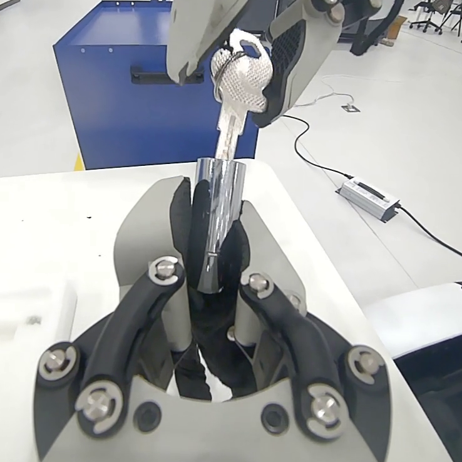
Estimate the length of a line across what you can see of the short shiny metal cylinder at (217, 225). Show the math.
True size: about 4.8 cm
Edge pixels: (213, 292), (222, 159)
Apparent size = sqrt((222 - 213)^2 + (292 - 159)^2) = 133 px
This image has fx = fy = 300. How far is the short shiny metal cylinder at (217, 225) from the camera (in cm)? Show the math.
Distance from the camera = focal length * true size / apparent size = 300 * 4.8 / 133 = 10.8 cm
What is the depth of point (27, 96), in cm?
229.1
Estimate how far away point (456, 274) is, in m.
1.203
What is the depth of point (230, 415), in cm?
5.9
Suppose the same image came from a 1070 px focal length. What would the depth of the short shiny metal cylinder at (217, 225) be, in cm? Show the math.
Distance from the camera = focal length * true size / apparent size = 1070 * 4.8 / 133 = 38.6 cm
